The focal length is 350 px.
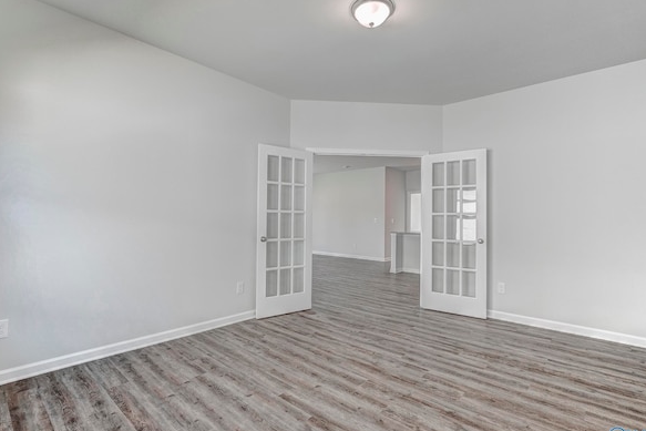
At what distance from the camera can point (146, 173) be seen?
3108 mm

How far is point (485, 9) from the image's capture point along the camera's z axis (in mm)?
2460

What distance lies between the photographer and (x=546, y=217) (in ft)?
12.5

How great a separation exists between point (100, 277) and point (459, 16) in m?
3.46

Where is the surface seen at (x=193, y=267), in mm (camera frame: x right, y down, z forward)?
(-1298, 520, 3454)

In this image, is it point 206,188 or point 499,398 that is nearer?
point 499,398

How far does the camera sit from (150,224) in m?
3.13

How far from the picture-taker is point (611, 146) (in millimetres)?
3444

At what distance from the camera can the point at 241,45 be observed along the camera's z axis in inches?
122

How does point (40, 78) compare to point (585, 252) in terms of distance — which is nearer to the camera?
point (40, 78)

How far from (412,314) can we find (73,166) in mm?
3798

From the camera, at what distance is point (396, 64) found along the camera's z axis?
3380 mm

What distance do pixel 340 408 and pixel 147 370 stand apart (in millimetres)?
1521

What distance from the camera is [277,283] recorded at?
4172mm

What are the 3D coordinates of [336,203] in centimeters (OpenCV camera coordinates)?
(39, -36, 1023)

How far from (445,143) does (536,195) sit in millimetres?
1282

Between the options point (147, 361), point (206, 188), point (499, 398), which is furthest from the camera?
point (206, 188)

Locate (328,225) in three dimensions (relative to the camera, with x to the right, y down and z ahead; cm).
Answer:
(16, 30, 1038)

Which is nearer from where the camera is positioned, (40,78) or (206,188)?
(40,78)

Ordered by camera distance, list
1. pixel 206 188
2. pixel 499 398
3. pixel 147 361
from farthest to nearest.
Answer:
1. pixel 206 188
2. pixel 147 361
3. pixel 499 398

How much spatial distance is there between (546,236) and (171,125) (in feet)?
13.4

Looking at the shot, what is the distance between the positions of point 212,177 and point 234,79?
3.76ft

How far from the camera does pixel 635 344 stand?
3283mm
